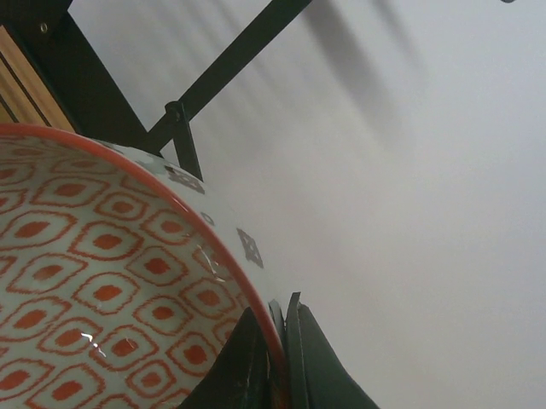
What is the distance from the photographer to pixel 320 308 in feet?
0.941

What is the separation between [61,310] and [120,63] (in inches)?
8.46

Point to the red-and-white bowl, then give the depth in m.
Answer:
(103, 273), 0.124 m

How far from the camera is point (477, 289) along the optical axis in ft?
0.766

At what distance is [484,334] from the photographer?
244 millimetres

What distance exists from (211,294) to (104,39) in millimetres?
245

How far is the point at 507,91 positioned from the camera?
186 millimetres

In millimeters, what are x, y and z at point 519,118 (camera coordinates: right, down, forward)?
(141, -47, 189)

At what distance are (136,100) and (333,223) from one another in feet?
0.609

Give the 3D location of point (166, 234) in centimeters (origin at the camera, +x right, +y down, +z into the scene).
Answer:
(-3.7, 1.2, 12.0)

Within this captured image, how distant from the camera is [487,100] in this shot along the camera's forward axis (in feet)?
0.627

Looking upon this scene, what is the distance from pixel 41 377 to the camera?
0.118 m

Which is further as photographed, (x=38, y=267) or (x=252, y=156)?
(x=252, y=156)

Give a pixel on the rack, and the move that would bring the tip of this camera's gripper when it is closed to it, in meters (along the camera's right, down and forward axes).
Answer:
(94, 102), offset (-0.107, -0.094, 0.106)

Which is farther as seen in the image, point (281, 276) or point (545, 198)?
point (281, 276)

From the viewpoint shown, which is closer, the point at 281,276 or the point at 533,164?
the point at 533,164

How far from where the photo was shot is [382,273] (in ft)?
0.835

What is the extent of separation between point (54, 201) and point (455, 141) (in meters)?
0.211

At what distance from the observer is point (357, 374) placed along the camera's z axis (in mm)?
300
